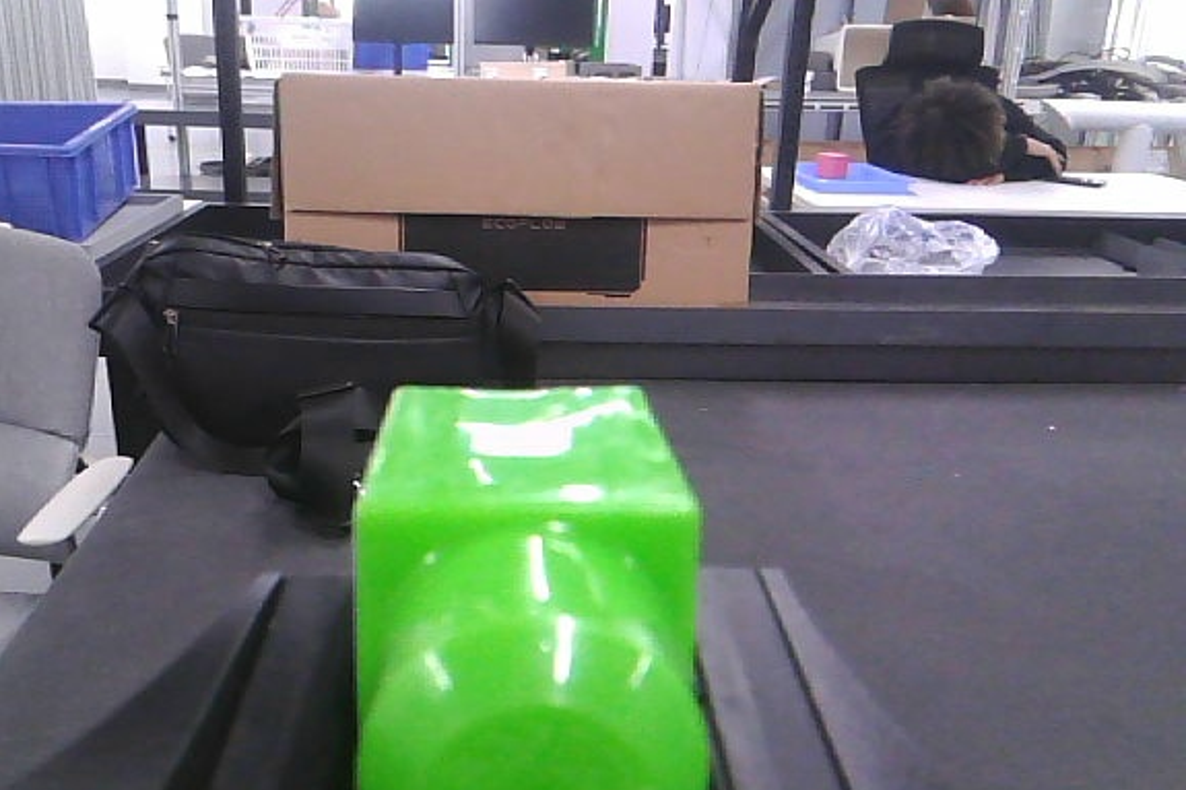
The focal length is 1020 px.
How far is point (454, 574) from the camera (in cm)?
8.4
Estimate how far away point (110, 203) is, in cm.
165.0
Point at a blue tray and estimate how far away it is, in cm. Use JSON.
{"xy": [844, 186], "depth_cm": 222.6}
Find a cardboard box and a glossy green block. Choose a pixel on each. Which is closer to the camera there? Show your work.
Cardboard box: at (597, 192), depth ~ 96.3 cm
Glossy green block: at (533, 755), depth ~ 7.5 cm
Compare the depths: 7.5 < 96.3
Closer: glossy green block
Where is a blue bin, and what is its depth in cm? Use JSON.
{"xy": [38, 166], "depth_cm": 146.5}
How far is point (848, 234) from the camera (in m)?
1.749
